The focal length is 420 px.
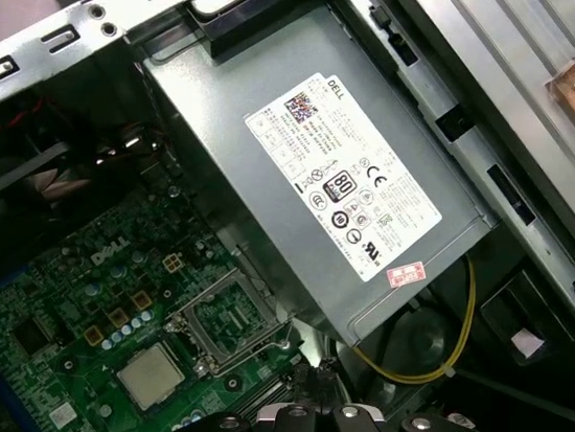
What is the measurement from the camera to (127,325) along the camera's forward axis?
26.6 cm

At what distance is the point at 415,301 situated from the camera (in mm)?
313

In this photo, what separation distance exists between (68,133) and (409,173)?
145 mm

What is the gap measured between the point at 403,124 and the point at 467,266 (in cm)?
10.5

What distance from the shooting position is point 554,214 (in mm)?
161

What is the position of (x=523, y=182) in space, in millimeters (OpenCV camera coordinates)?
(93, -13, 162)

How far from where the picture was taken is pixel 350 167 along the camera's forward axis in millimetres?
164

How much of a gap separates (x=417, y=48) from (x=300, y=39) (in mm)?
47

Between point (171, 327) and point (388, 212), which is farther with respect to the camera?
point (171, 327)

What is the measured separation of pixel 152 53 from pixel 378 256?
0.116m

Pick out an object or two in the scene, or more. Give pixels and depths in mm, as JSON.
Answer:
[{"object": "cpu", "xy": [151, 374], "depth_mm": 265}, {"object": "power supply", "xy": [344, 163], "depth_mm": 164}]

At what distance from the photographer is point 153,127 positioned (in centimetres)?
22.4

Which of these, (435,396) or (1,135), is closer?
(1,135)

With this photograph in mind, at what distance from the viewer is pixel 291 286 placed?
0.189m

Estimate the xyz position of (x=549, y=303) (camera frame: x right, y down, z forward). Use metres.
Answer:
(0.107, 0.036, 0.166)

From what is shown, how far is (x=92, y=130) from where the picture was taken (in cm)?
21.2

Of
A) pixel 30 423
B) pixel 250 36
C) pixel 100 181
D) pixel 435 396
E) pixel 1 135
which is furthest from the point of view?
pixel 435 396

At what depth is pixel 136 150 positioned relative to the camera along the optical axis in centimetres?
25.1
